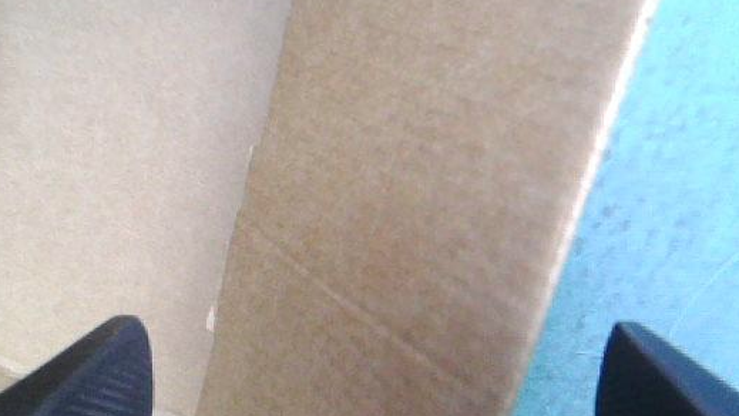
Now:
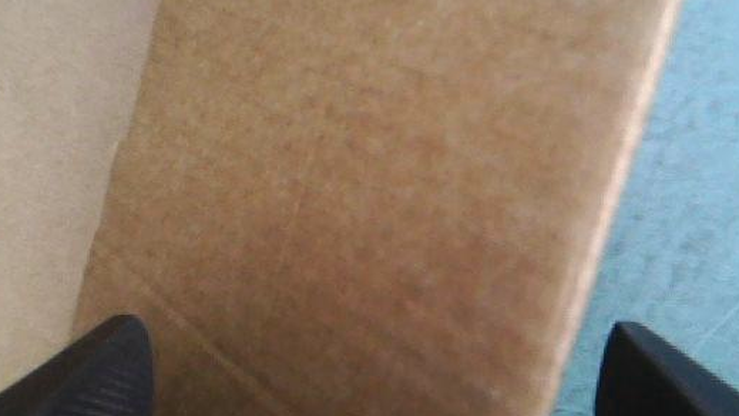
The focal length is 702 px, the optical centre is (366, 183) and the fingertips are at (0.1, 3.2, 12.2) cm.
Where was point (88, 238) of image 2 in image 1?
[222, 217]
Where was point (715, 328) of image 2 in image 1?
[703, 288]
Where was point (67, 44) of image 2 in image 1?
[189, 65]
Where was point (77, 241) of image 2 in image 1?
[200, 221]
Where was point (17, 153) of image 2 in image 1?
[152, 152]
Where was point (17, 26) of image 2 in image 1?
[149, 50]
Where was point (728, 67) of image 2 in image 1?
[712, 81]
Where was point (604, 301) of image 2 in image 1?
[616, 267]
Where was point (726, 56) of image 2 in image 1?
[711, 72]
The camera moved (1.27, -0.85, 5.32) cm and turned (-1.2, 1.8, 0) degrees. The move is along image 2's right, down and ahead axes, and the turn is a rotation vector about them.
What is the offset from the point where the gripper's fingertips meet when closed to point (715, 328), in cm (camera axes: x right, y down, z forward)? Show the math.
Match in image 1: (703, 288)
Lens distortion: small
Corrected for the turn = (703, 288) rotated by (1.2, -1.8, 0) degrees = (675, 272)
Disparity in y = 272 - 328 = -56 px
Pixels from centre = 272 - 183 = 89 px
Depth = (focal length * move down - pixels from centre * move ahead) / disparity = (702 * (-0.85) - 89 * 5.32) / (-56) = (-596.7 - 473.48) / (-56) = -1070.18 / (-56) = 19.1 cm
Right of the camera = (x - centre x) * depth / focal length = (715 - 366) * 19.1 / 702 = 9.5 cm
Down from the camera = (y - centre y) * depth / focal length = (328 - 183) * 19.1 / 702 = 3.9 cm
Offset = (right, down, depth) - fingertips = (9.5, 3.9, 19.1) - (0.1, 3.2, 12.2) = (9.4, 0.7, 6.9) cm
Between the fingers? no
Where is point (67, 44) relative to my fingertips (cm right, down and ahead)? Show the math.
Match in image 1: (189, 65)
Lens distortion: small
Corrected for the turn = (189, 65) rotated by (1.2, -1.8, 0) degrees = (165, 49)
Disparity in x = 165 - 67 = 98 px
Pixels from centre = 165 - 366 = -201 px
Depth = (focal length * move right - pixels from centre * move ahead) / disparity = (702 * 1.27 - (-201) * 5.32) / 98 = (891.54 - (-1069.32)) / 98 = 1960.86 / 98 = 20.0 cm
Right of the camera = (x - centre x) * depth / focal length = (67 - 366) * 20.0 / 702 = -8.5 cm
Down from the camera = (y - centre y) * depth / focal length = (44 - 183) * 20.0 / 702 = -4.0 cm
Offset = (right, down, depth) - fingertips = (-8.5, -4.0, 20.0) - (0.1, 3.2, 12.2) = (-8.6, -7.2, 7.8) cm
Between the fingers? no
